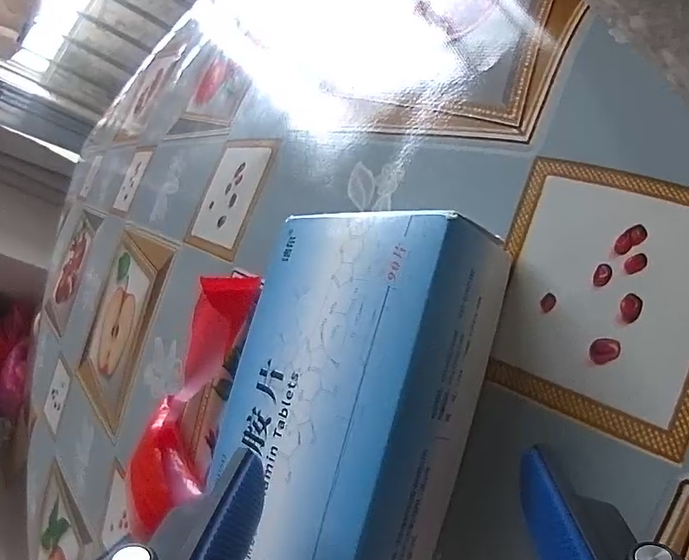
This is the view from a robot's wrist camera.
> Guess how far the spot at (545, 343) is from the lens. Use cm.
approx. 12.0 centimeters
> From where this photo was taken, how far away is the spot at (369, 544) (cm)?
approx. 10.4 centimeters
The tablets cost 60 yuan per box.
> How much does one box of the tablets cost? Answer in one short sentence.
One box costs 60 yuan.
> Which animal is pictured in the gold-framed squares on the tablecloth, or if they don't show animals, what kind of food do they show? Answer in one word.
Fruit
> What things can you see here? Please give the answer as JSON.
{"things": ["blue and white tablet box", "red shiny packet", "patterned tablecloth", "blue gripper fingers"]}
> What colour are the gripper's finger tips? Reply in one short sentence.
The finger tips are blue.
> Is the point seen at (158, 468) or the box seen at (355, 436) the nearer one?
the box
